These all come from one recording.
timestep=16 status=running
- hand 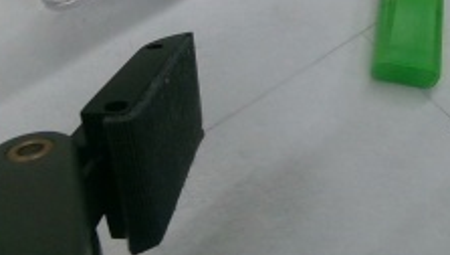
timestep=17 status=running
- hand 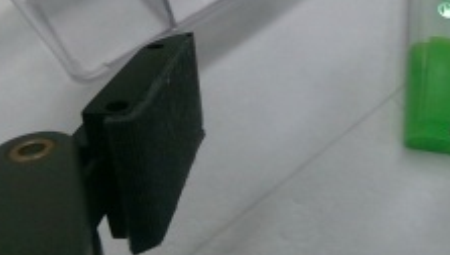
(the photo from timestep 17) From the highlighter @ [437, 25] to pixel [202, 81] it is 3.7 in.
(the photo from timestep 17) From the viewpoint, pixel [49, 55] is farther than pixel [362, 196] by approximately 1.6 in.
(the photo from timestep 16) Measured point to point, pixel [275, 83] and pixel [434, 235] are 2.8 in apart.
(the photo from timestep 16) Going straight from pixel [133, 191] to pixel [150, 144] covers 0.3 in.
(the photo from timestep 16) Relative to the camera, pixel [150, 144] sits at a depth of 3.3 in.
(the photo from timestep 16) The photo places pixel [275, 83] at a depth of 6.1 in.
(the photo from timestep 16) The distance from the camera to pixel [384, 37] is 5.8 in.
